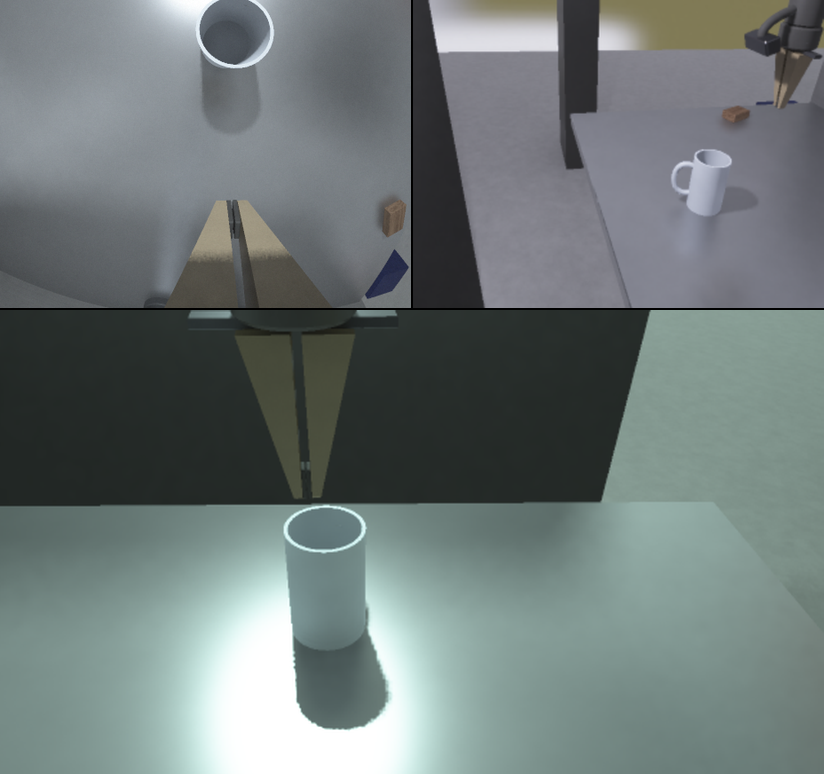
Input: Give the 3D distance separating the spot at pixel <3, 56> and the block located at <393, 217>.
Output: ~31.2 in
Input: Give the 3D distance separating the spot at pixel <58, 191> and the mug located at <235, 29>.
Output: I get 15.3 in.
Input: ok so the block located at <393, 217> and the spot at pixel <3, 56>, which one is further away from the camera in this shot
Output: The block located at <393, 217>, I'd say.
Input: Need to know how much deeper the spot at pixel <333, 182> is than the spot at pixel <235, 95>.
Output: Looks like 1.8 in.
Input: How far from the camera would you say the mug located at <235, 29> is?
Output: Around 10.4 in.
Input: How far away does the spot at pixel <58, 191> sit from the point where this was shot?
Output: That's 14.1 in.
